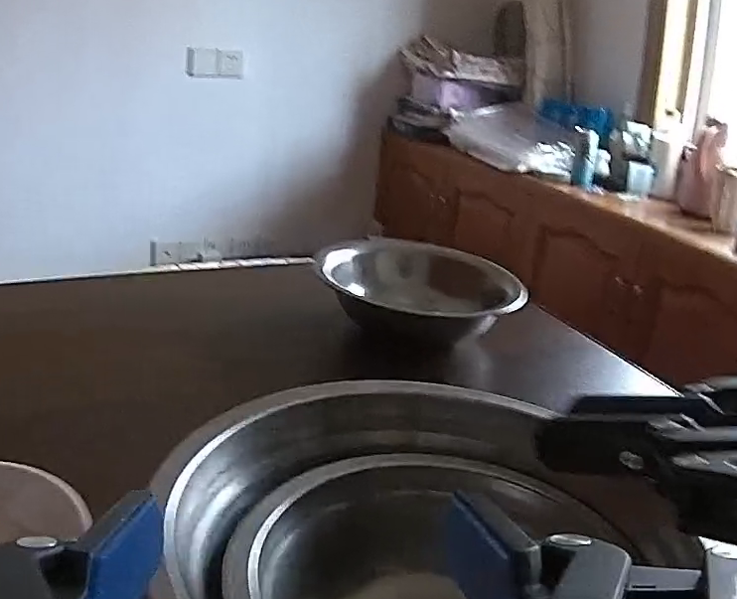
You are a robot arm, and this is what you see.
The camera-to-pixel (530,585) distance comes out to 0.3 feet.
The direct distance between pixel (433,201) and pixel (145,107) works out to 2.8 feet.
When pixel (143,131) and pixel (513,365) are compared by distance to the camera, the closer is pixel (513,365).
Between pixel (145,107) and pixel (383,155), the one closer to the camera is pixel (145,107).
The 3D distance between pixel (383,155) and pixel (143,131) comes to 2.5 feet.
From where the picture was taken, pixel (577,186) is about 5.8 feet away.
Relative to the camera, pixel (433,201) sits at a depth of 7.0 feet.
